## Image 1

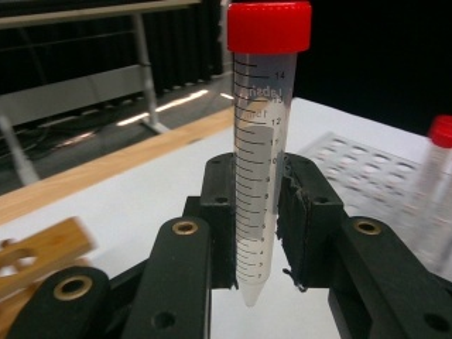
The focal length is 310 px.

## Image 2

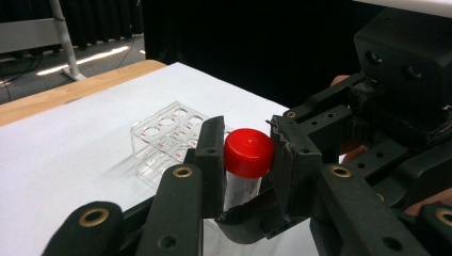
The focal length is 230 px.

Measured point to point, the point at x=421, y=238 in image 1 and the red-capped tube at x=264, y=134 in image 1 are 23.2 cm apart.
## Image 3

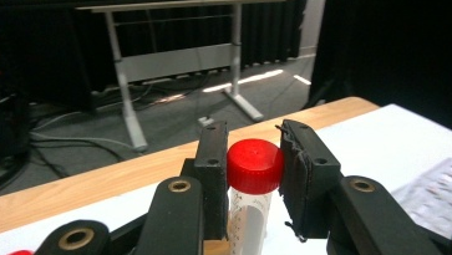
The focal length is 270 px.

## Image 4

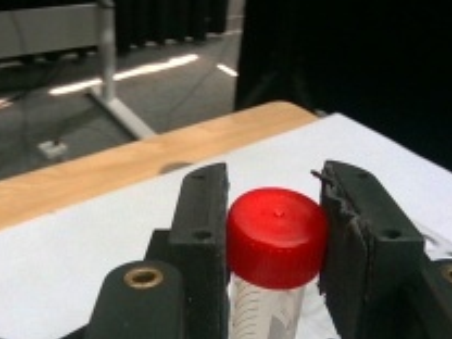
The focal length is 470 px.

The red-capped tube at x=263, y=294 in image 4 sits 8.9 cm from the camera.
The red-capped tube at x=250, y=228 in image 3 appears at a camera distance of 9.9 cm.
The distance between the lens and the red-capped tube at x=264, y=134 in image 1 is 7.7 cm.
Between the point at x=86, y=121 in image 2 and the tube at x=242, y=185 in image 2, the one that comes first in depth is the tube at x=242, y=185 in image 2.
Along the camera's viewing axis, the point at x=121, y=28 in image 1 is 195.4 cm out.
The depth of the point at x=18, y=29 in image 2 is 128.9 cm.
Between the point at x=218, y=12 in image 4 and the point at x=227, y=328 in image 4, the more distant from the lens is the point at x=218, y=12 in image 4.
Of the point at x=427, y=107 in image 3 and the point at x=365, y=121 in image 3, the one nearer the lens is the point at x=365, y=121 in image 3.
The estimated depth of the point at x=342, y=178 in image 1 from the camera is 28.6 cm.
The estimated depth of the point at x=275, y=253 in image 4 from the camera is 8.3 cm.
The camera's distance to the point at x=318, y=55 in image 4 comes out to 147.5 cm.
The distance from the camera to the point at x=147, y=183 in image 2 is 28.2 cm.
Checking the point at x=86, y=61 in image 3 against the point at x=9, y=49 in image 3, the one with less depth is the point at x=9, y=49 in image 3.
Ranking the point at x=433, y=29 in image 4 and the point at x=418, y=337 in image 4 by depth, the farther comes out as the point at x=433, y=29 in image 4.
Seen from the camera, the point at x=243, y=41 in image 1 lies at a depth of 6.9 cm.
